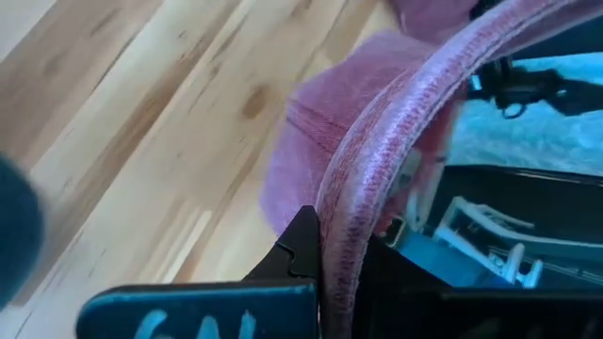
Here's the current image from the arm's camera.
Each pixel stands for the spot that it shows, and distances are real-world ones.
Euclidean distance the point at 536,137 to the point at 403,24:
1989 mm
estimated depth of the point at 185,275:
279 mm
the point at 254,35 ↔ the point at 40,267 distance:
249 mm
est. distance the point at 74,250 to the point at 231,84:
180 mm
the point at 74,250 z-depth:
219 mm
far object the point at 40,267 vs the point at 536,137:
The point at 536,137
